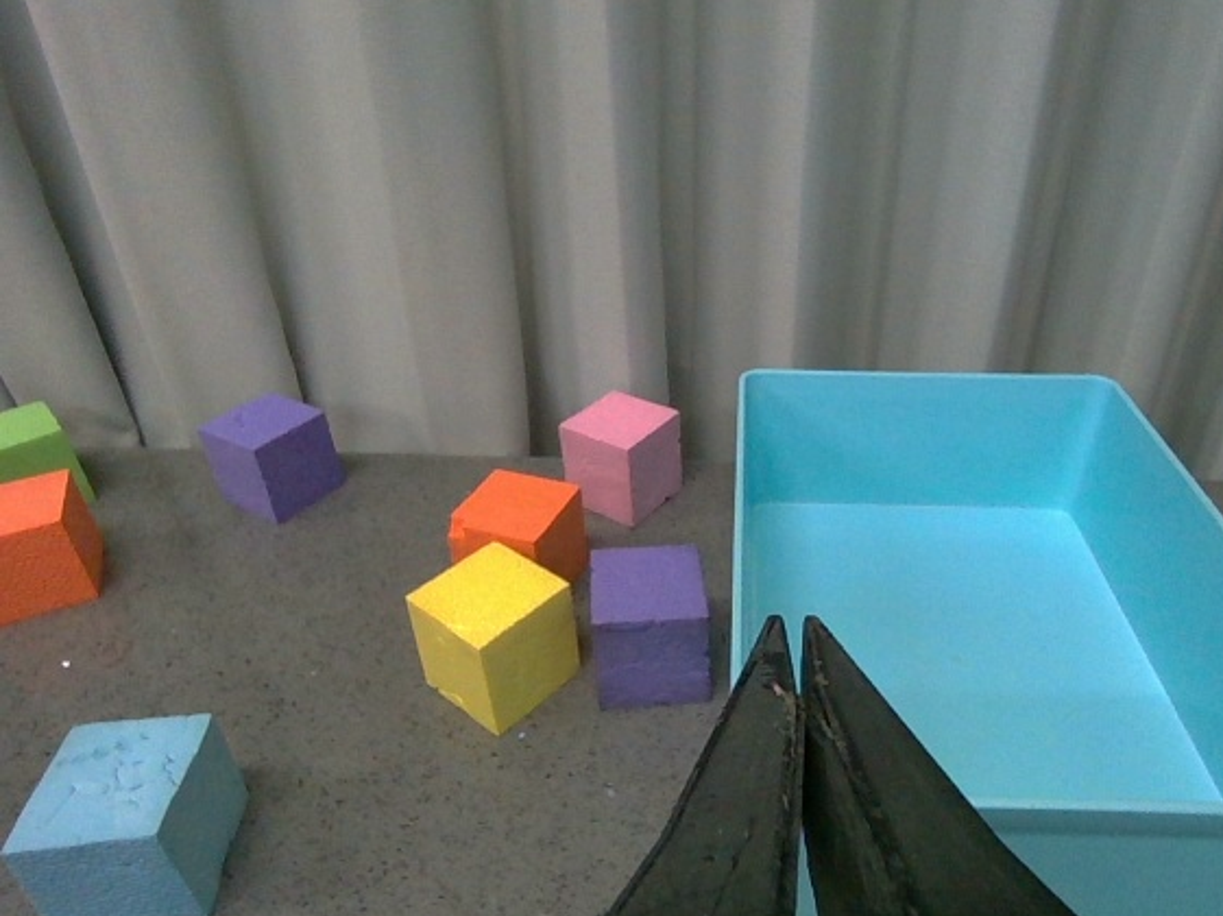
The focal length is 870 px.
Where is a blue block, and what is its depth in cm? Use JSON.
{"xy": [118, 842], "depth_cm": 32.4}
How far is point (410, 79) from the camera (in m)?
0.543
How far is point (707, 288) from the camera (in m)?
0.659
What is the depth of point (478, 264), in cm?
61.8
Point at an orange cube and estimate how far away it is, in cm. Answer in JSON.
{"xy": [51, 537], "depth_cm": 50.4}
